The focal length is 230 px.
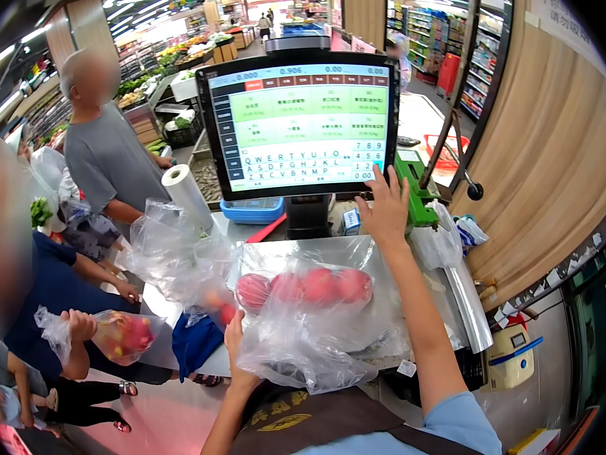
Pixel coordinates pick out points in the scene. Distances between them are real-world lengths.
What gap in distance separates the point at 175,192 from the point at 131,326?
42.4 centimetres

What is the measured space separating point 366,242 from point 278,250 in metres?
0.228

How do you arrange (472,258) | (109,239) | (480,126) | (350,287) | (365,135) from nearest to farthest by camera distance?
(365,135)
(350,287)
(480,126)
(472,258)
(109,239)

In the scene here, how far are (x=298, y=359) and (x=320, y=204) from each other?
15.55 inches

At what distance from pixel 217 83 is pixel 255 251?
410 mm

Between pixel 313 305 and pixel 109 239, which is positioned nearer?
pixel 313 305

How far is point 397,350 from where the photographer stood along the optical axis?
43.2 cm

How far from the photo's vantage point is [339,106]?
0.358 metres

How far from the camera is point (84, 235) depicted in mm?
1070

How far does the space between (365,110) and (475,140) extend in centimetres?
50.8

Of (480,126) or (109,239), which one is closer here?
(480,126)

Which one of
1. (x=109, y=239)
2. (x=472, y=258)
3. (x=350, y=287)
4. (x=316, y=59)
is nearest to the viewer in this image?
(x=316, y=59)

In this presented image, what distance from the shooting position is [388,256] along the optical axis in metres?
0.402

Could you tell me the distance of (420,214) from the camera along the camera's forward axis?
464mm

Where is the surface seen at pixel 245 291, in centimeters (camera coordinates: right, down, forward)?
(-11.3, 12.7, 44.0)

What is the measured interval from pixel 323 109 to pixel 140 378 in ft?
3.747

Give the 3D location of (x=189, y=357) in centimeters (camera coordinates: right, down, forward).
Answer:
(-31.1, 36.1, 51.6)

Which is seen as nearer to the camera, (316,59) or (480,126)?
(316,59)

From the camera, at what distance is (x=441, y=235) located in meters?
0.665

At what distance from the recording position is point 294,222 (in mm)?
658

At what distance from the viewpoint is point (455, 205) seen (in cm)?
74.3

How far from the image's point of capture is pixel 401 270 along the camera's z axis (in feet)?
1.250

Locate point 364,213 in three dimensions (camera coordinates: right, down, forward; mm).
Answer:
(117, -28, 435)
